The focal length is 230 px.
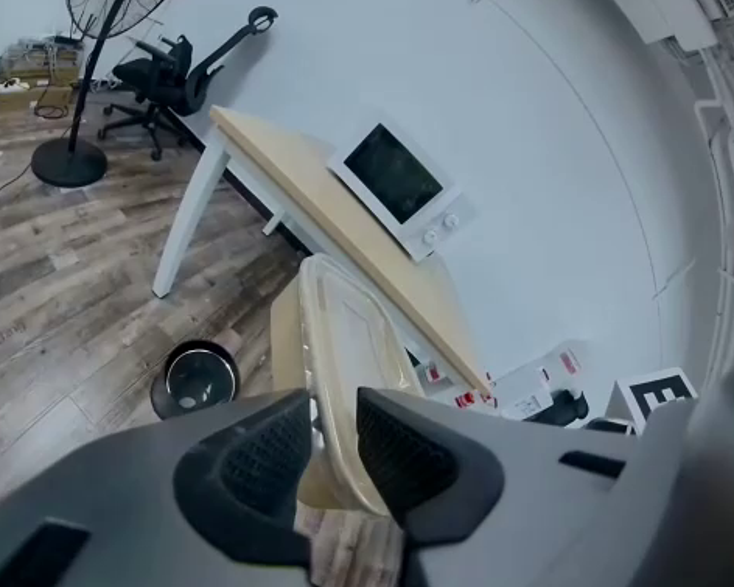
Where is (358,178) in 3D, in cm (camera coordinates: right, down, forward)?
(-1.6, -29.8, 56.8)

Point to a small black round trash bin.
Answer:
(196, 380)

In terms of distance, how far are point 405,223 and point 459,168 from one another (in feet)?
1.692

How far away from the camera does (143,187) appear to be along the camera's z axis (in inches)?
26.69

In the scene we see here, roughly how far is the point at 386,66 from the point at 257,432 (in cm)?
121.0

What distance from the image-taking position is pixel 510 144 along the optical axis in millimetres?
797

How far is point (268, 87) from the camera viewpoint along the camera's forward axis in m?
0.829

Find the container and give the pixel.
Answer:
(342, 340)

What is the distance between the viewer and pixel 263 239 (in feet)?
3.452

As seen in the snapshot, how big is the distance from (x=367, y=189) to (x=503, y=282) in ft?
2.580

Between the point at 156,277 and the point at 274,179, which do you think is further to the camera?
the point at 156,277

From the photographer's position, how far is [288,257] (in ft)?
3.646

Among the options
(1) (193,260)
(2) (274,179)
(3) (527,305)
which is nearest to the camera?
(2) (274,179)

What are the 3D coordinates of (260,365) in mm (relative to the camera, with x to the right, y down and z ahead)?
(-346, 244, 714)

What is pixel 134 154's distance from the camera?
2.263 ft

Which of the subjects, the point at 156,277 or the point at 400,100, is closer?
the point at 156,277

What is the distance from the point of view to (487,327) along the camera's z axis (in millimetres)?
1104

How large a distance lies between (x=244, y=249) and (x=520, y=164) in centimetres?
123.1

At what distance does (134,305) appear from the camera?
502 mm
